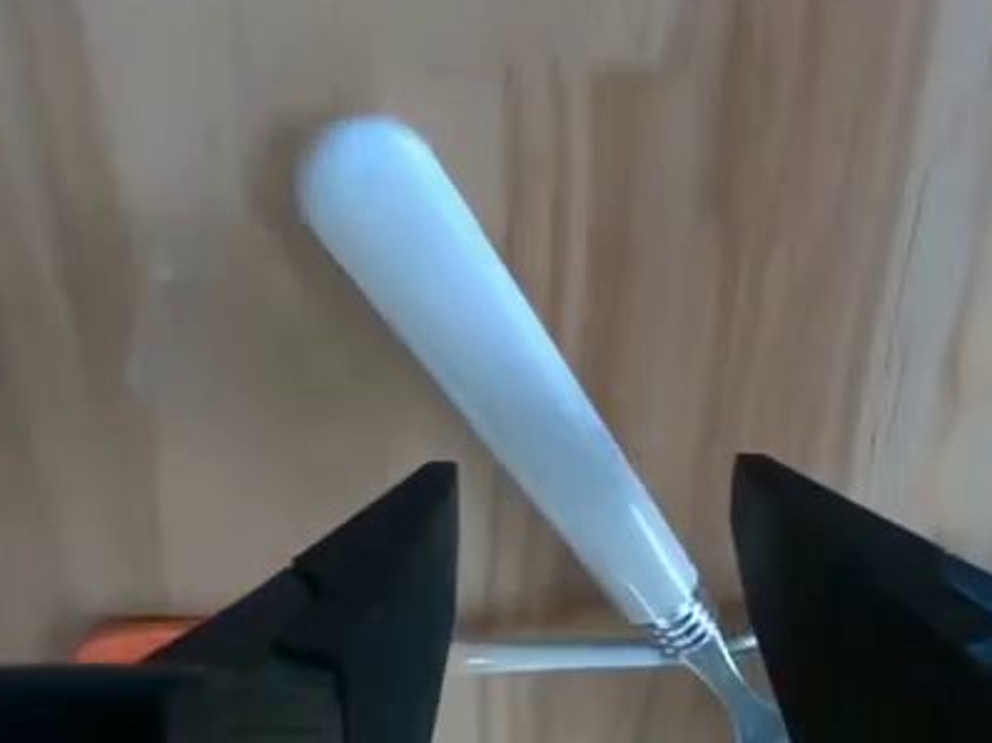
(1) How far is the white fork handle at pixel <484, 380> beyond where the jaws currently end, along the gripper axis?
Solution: 10 millimetres
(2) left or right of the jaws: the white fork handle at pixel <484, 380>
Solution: Left
